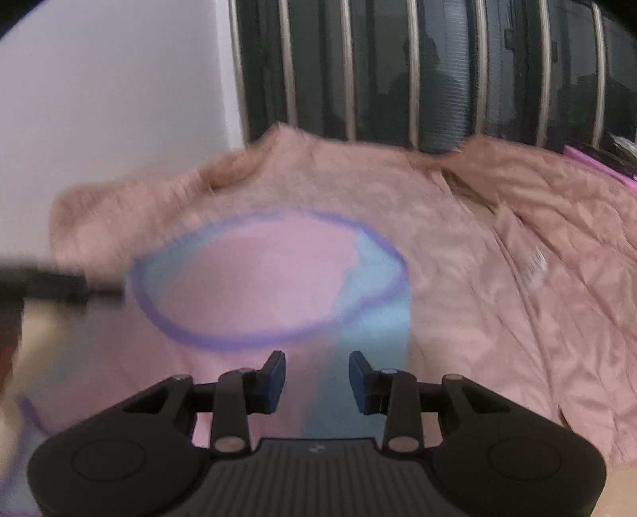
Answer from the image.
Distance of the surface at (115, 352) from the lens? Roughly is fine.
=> around 8 inches
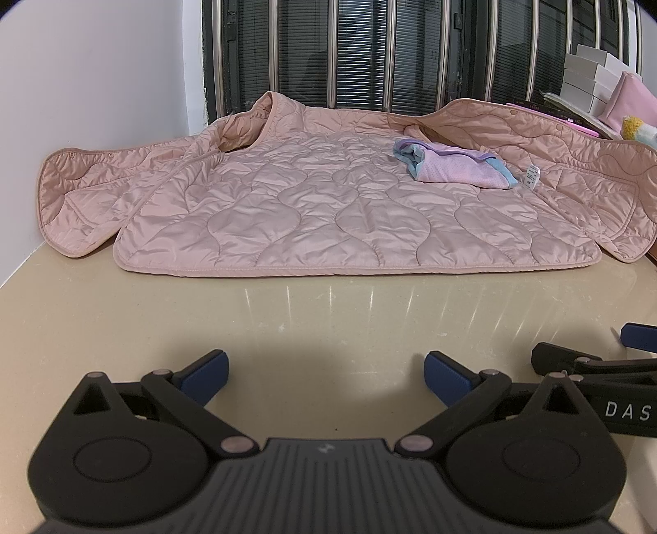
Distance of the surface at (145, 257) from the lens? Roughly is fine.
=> around 9 inches
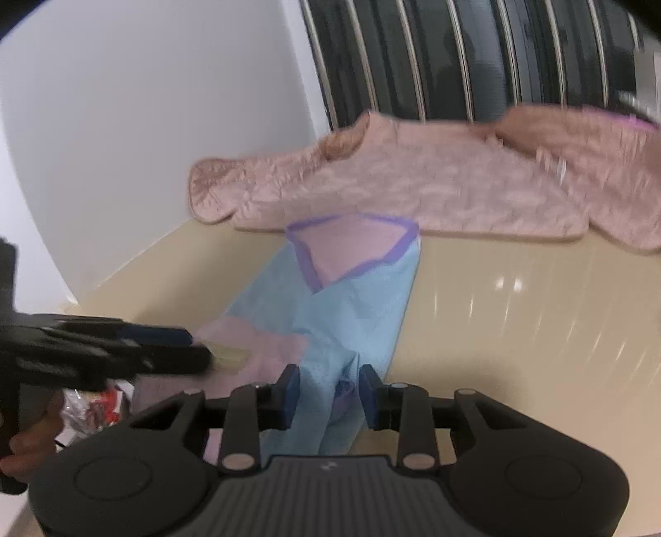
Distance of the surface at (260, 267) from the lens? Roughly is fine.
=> around 13 inches
